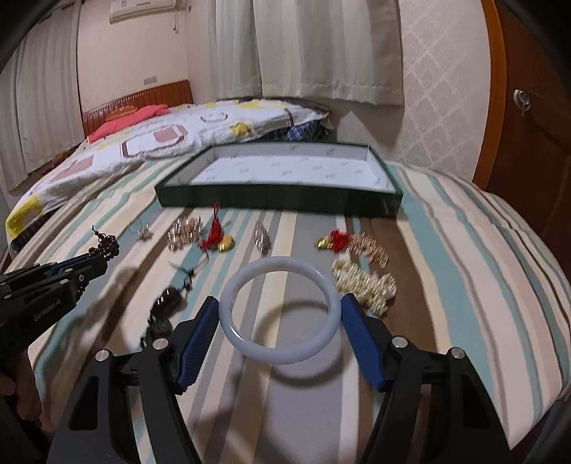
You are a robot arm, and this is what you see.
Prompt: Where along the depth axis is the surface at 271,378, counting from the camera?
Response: 12 cm

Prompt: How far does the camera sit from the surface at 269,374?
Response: 12 cm

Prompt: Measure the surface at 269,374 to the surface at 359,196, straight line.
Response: 20 cm

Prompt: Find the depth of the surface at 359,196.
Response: 23 cm

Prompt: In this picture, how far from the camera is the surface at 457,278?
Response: 16 cm

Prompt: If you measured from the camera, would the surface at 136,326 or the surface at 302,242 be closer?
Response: the surface at 136,326

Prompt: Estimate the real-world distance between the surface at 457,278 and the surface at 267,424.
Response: 21 cm

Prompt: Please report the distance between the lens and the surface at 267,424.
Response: 9 cm

